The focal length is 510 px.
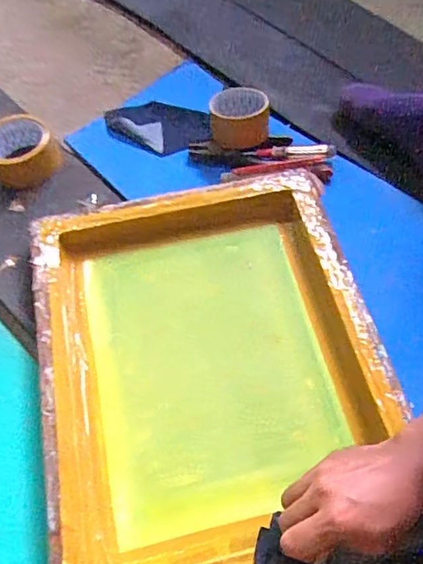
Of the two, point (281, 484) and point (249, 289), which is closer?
point (281, 484)

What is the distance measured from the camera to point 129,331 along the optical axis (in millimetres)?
592

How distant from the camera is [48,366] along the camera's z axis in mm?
544

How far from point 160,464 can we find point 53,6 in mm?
836

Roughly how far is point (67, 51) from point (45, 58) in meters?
0.058

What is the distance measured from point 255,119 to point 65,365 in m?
0.405

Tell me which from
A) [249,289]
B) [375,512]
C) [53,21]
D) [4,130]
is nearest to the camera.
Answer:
[375,512]

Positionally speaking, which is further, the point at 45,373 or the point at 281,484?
the point at 45,373

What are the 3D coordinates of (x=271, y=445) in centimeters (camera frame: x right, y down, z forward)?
(6.3, 17.0, 51.2)

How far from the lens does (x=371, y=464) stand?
0.404 m

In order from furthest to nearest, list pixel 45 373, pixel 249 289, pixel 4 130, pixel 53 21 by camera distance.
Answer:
pixel 53 21 > pixel 4 130 > pixel 249 289 > pixel 45 373

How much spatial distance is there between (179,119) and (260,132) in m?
0.119

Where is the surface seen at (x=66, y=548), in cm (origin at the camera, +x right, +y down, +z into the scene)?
(-12.8, 23.8, 44.6)

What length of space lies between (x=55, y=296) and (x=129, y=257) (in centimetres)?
10.4

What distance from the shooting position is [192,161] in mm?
731

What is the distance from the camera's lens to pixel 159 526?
0.474 metres

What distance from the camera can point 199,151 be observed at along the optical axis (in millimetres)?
726

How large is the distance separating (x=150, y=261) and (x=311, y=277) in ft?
0.655

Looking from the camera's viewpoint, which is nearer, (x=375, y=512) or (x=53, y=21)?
(x=375, y=512)

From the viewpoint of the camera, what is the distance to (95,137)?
74.2cm

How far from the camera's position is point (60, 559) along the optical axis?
17.29 inches

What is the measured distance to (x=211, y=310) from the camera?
2.003 feet

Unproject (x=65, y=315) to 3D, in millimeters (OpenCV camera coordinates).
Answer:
(-162, 40, 586)
